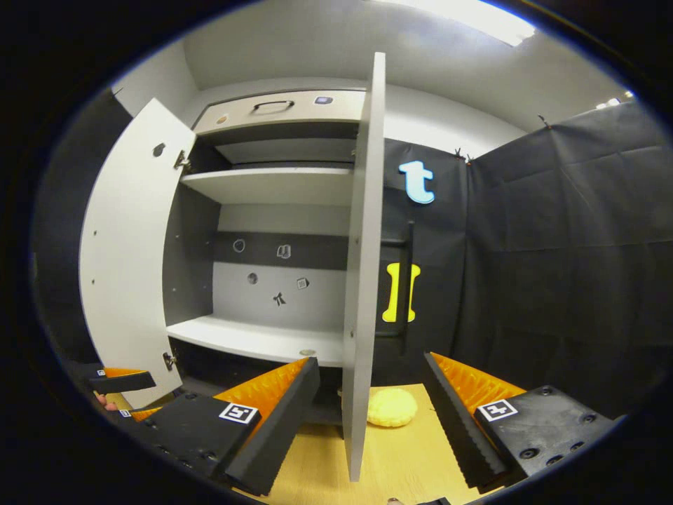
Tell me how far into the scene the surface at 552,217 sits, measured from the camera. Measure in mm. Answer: 552
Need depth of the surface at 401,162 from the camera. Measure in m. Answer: 1.063
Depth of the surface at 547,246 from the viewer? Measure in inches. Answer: 22.5
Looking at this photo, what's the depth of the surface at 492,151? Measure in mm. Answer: 882
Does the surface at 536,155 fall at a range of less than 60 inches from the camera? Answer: yes
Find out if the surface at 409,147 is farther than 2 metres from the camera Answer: no
